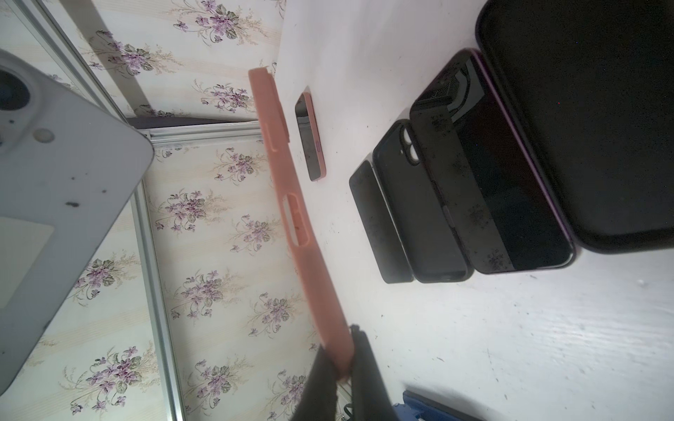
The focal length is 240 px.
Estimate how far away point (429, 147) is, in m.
0.210
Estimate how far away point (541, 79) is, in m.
0.134
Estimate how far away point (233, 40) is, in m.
0.537
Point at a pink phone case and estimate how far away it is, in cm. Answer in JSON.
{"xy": [314, 276], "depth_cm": 8.4}
